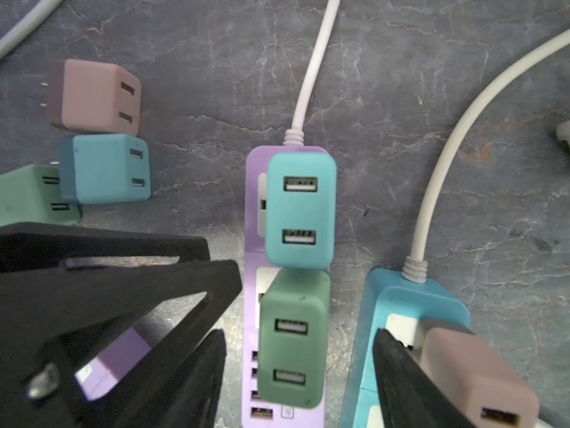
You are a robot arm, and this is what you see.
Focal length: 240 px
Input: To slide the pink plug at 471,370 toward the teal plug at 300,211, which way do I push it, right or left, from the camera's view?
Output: left
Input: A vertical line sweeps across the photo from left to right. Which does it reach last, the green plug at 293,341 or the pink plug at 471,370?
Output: the pink plug
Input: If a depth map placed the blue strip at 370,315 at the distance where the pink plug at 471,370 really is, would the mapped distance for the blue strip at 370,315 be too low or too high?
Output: too low
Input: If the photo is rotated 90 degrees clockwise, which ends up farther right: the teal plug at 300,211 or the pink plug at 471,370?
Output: the teal plug
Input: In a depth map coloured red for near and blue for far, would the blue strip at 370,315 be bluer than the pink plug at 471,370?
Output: yes
